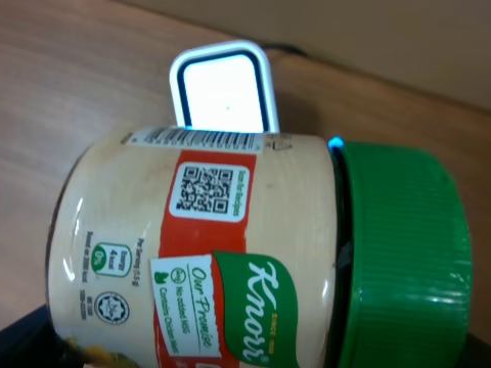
the jar fingertip range ... 4.0 centimeters
